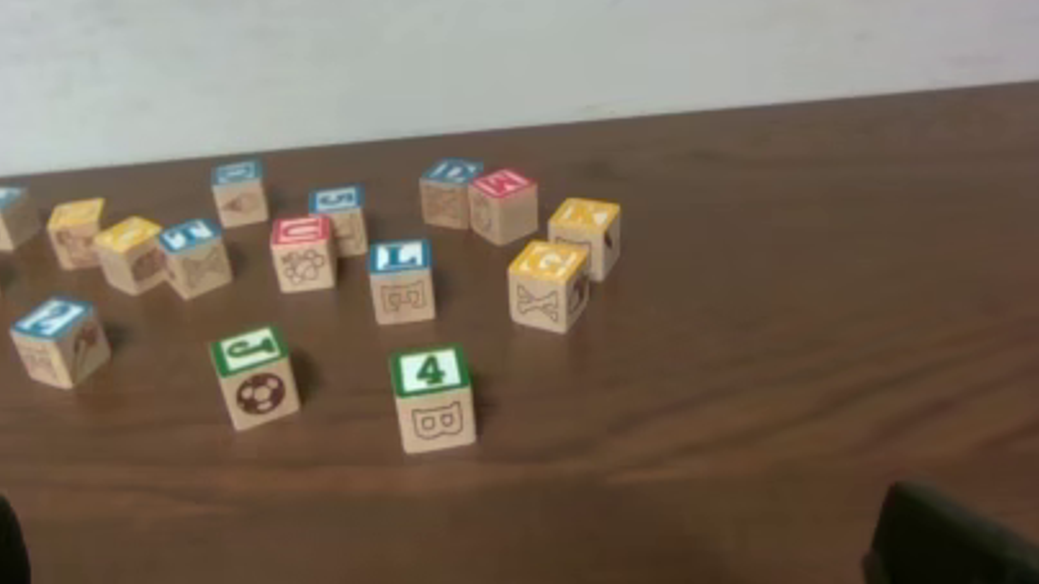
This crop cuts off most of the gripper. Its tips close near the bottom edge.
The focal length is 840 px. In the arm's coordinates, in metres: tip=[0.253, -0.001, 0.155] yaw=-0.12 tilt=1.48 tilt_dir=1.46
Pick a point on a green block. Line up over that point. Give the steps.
Green block: at (428, 371)
Where the gripper would land: below the image
Error right in the image ≈ -0.019 m
Error up in the image ≈ 0.204 m
Image right, in the arm's axes = (cos(yaw), sin(yaw)) = (cos(-0.12), sin(-0.12)) = (0.993, -0.120)
Image up, in the arm's axes = (-sin(yaw), cos(yaw)) = (0.120, 0.993)
Move = error right * image right + error up * image up = -0.019 * (0.993, -0.120) + 0.204 * (0.120, 0.993) = (0.006, 0.205) m
Goal = tip + move = (0.253, -0.001) + (0.006, 0.205) = (0.259, 0.204) m
Length of the move = sqrt(0.006^2 + 0.205^2) = 0.205 m
Lined up before moving (within 0.02 m)? 0.205 >= 0.02, so no
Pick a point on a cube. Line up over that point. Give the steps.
Cube: at (63, 346)
Where the gripper would land: below the image
Error right in the image ≈ -0.193 m
Error up in the image ≈ 0.254 m
Image right, in the arm's axes = (cos(yaw), sin(yaw)) = (cos(-0.12), sin(-0.12)) = (0.993, -0.120)
Image up, in the arm's axes = (-sin(yaw), cos(yaw)) = (0.120, 0.993)
Move = error right * image right + error up * image up = -0.193 * (0.993, -0.120) + 0.254 * (0.120, 0.993) = (-0.161, 0.275) m
Goal = tip + move = (0.253, -0.001) + (-0.161, 0.275) = (0.092, 0.274) m
Length of the move = sqrt((-0.161)^2 + 0.275^2) = 0.319 m
Lined up before moving (within 0.02 m)? 0.319 >= 0.02, so no
